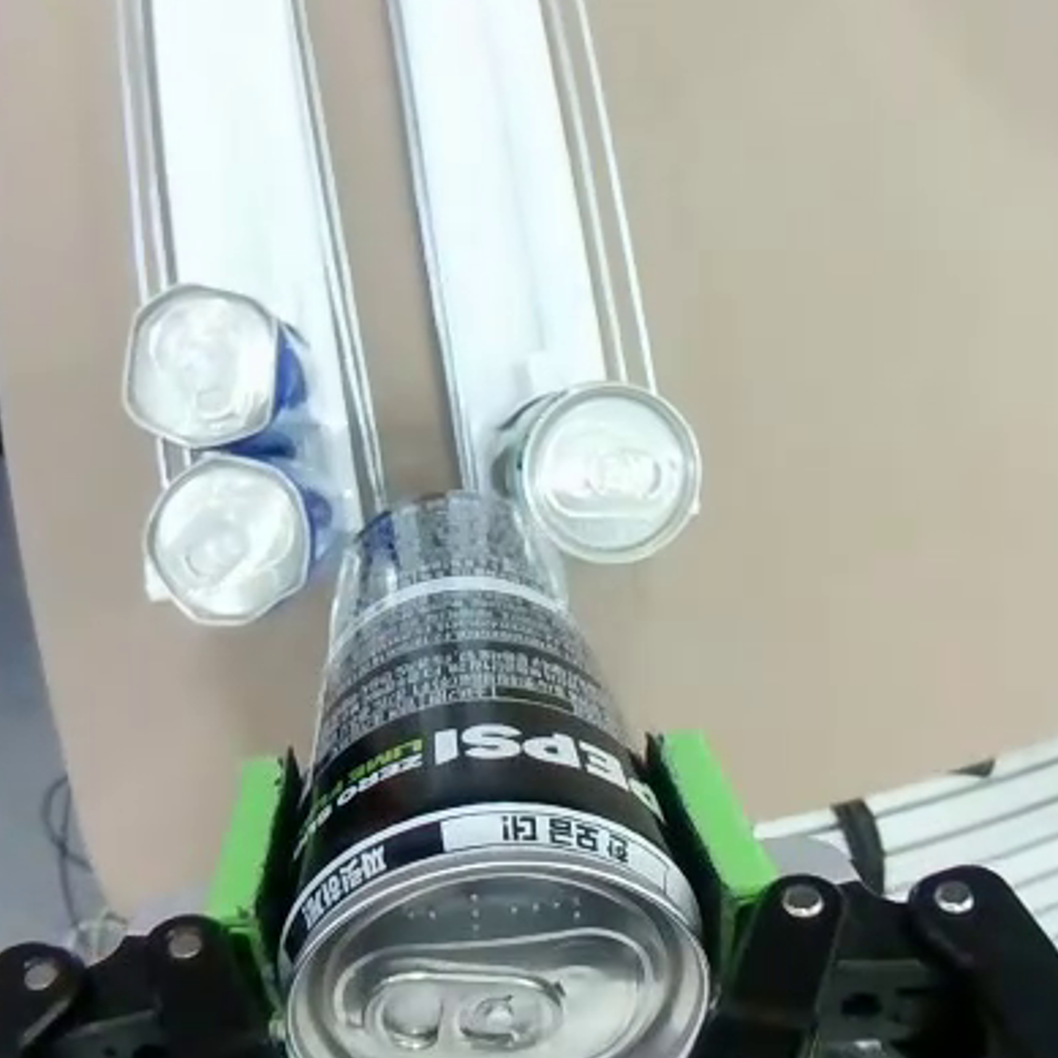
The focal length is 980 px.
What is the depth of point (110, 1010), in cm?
9.4
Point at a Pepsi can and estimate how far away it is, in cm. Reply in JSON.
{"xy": [210, 365], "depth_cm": 28.8}
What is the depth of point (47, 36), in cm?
41.3
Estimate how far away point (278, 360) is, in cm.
29.6
